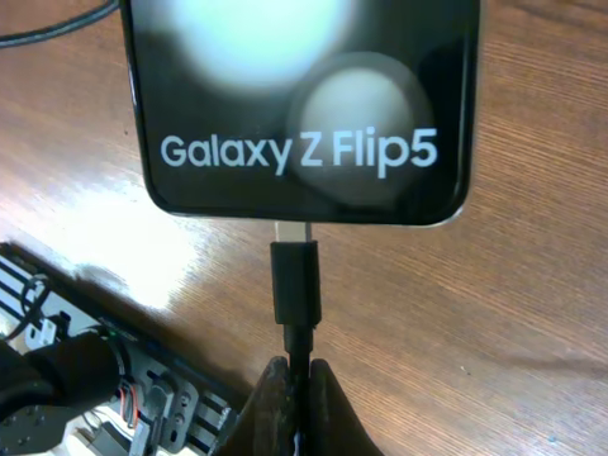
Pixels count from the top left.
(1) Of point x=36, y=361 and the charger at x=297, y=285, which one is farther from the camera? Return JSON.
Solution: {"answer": "point x=36, y=361"}
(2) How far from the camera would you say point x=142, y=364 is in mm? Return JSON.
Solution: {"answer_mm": 347}
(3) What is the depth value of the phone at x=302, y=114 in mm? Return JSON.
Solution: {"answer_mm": 78}
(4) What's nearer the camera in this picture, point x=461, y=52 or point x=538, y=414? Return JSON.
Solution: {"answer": "point x=461, y=52"}
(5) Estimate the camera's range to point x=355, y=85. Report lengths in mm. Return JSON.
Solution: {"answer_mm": 74}
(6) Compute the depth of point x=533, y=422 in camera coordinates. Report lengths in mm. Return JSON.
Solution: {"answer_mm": 261}
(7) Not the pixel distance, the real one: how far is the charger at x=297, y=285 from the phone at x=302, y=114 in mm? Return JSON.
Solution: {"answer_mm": 35}
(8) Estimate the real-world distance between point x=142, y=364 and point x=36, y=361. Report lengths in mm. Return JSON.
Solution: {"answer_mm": 78}
